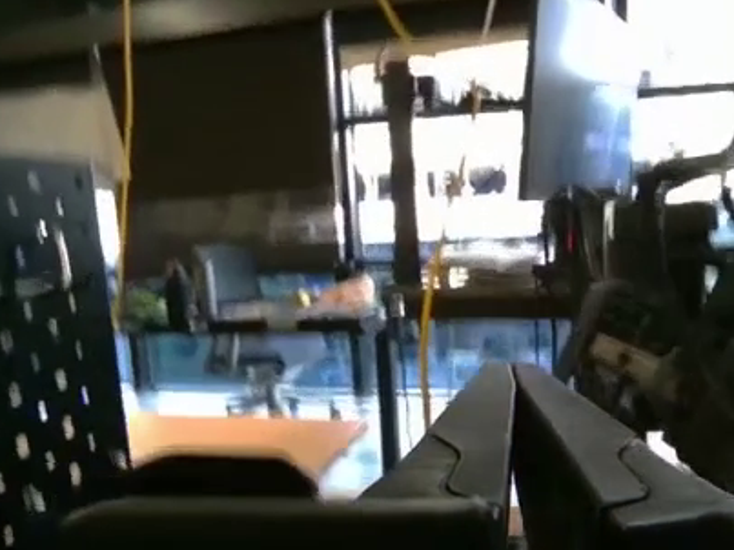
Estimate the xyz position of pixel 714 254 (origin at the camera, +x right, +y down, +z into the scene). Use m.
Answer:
(0.188, -0.012, 0.297)

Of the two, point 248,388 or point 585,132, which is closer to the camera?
point 585,132

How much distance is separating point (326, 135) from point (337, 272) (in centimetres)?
77.5

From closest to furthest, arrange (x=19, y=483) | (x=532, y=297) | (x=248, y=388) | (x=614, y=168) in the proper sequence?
(x=19, y=483), (x=532, y=297), (x=614, y=168), (x=248, y=388)

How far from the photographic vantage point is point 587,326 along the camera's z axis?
24.2 centimetres

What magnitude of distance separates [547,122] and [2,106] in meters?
3.914

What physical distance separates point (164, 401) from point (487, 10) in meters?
2.779

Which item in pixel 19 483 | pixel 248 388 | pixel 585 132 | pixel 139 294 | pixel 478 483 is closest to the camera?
pixel 478 483

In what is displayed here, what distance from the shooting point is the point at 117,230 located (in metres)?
3.797

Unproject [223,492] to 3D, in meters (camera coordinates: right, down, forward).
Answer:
(-0.080, 0.122, 0.340)

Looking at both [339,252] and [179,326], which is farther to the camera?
[339,252]

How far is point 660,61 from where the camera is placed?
284.8 centimetres

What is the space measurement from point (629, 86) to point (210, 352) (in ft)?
8.765

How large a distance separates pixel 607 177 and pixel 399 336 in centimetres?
53.2

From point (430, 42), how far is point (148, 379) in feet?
8.071

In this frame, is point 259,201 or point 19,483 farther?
point 259,201

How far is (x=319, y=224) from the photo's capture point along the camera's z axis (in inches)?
136.40

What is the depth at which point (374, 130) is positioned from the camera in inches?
131.79

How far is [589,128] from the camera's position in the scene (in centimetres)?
104.5

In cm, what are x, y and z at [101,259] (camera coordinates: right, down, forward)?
(-14.7, -0.9, 35.0)

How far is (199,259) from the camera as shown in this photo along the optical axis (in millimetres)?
2315

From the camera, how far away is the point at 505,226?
2609 millimetres

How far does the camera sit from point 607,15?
1.050 meters
